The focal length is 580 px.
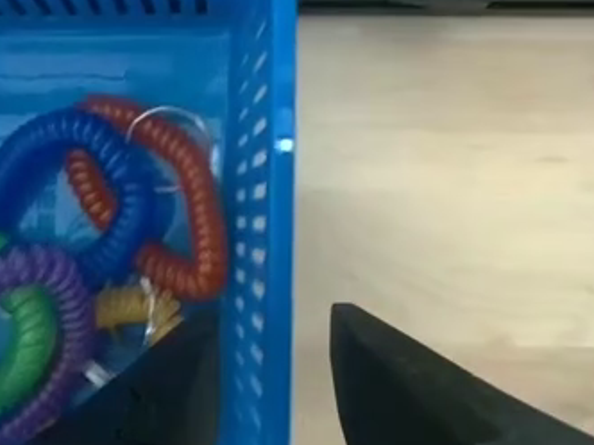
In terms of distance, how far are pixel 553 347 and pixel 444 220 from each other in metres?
0.048

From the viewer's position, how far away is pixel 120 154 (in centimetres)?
15.1

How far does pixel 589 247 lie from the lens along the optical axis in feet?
0.576

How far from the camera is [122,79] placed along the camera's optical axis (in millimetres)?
161

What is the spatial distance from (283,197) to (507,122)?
92 millimetres

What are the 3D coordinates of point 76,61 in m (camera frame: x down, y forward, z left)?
(-0.046, 0.160, 0.063)

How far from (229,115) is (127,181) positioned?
0.110 ft

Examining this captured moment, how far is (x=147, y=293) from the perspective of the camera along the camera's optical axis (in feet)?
0.504

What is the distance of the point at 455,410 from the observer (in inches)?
2.68

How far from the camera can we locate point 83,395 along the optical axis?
0.148 m

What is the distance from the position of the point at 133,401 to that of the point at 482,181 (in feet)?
0.437

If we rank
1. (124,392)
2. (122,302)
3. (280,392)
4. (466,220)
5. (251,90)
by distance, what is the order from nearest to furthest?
(124,392), (280,392), (251,90), (122,302), (466,220)

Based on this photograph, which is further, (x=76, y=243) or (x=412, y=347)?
(x=76, y=243)

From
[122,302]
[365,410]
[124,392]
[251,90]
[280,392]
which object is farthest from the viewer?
[122,302]

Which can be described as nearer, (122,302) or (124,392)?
(124,392)

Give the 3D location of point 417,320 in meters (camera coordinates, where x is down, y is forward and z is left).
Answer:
(0.028, 0.173, -0.034)

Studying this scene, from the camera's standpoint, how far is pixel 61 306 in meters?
0.144

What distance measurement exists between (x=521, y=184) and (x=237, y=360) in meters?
0.095

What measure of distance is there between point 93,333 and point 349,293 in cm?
7.3

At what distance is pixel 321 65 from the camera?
6.65 inches

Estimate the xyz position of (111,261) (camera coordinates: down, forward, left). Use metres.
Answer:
(0.011, 0.150, 0.050)

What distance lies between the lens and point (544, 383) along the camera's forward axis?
0.576 ft

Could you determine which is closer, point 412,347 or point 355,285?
point 412,347
